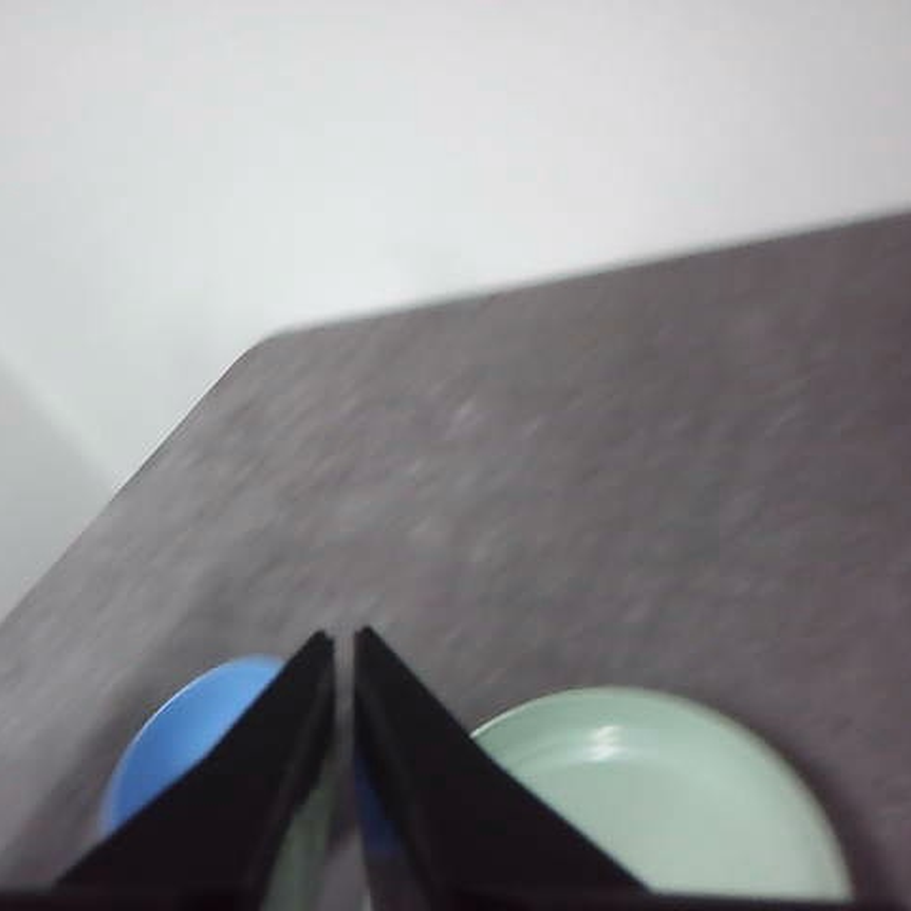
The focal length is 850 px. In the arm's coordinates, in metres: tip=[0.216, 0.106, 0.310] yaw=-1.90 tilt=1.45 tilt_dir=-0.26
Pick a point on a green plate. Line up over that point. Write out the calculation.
Green plate: at (669, 799)
Where the gripper would land: below the picture
Error right in the picture ≈ 0.007 m
Error up in the picture ≈ 0.167 m
Picture right, in the arm's axes = (cos(yaw), sin(yaw)) = (cos(-1.90), sin(-1.90)) = (-0.323, -0.946)
Picture up, in the arm's axes = (-sin(yaw), cos(yaw)) = (0.946, -0.323)
Move = error right × picture right + error up × picture up = 0.007 × (-0.323, -0.946) + 0.167 × (0.946, -0.323) = (0.156, -0.061) m
Goal = tip + move = (0.216, 0.106) + (0.156, -0.061) = (0.372, 0.045) m
Length of the move = √(0.156² + (-0.061)²) = 0.168 m
Already lined up (within 0.02 m)? 0.168 ≥ 0.02, so no
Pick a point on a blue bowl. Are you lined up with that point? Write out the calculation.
Blue bowl: at (173, 752)
Where the gripper would land: below the picture
Error right in the picture ≈ -0.257 m
Error up in the picture ≈ 0.279 m
Picture right, in the arm's axes = (cos(yaw), sin(yaw)) = (cos(-1.90), sin(-1.90)) = (-0.323, -0.946)
Picture up, in the arm's axes = (-sin(yaw), cos(yaw)) = (0.946, -0.323)
Move = error right × picture right + error up × picture up = -0.257 × (-0.323, -0.946) + 0.279 × (0.946, -0.323) = (0.347, 0.153) m
Goal = tip + move = (0.216, 0.106) + (0.347, 0.153) = (0.563, 0.259) m
Length of the move = √(0.347² + 0.153²) = 0.379 m
Lined up (within 0.02 m)? 0.379 ≥ 0.02, so no
